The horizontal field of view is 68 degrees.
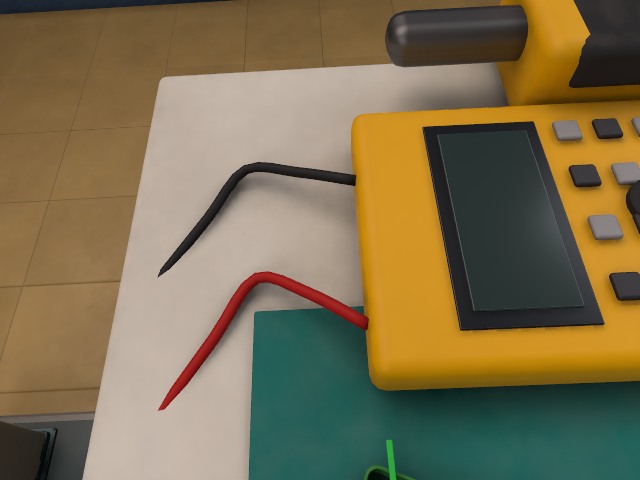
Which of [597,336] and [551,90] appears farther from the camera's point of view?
[551,90]

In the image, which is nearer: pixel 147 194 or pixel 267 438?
pixel 267 438

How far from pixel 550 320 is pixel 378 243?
0.523 ft

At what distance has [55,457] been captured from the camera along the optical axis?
2.900 feet

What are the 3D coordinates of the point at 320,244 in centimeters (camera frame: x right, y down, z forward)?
(0.1, 0.5, 51.8)

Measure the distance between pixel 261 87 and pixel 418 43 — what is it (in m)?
0.223

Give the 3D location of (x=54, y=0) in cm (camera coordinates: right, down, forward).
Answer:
(-110.9, -100.1, 197.1)

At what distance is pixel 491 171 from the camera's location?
0.471m

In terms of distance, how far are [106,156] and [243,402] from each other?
1.389 metres

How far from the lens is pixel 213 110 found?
0.629 meters

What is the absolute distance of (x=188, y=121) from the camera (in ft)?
2.034

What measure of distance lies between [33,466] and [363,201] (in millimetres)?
806

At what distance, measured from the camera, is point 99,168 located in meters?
1.562

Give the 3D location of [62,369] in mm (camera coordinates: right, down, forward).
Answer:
(-668, 336, 1224)

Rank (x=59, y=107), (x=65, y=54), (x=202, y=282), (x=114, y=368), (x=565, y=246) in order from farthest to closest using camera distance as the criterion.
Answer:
(x=65, y=54), (x=59, y=107), (x=202, y=282), (x=114, y=368), (x=565, y=246)

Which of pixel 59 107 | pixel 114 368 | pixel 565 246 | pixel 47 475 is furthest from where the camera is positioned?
pixel 59 107

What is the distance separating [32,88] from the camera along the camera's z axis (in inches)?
69.75

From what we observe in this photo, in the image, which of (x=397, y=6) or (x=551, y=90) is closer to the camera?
(x=551, y=90)

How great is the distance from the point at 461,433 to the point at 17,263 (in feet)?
4.639

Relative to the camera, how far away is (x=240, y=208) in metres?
0.547

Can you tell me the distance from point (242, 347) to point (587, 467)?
1.045 feet

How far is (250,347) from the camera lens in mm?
463

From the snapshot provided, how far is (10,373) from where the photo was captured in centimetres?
122.4
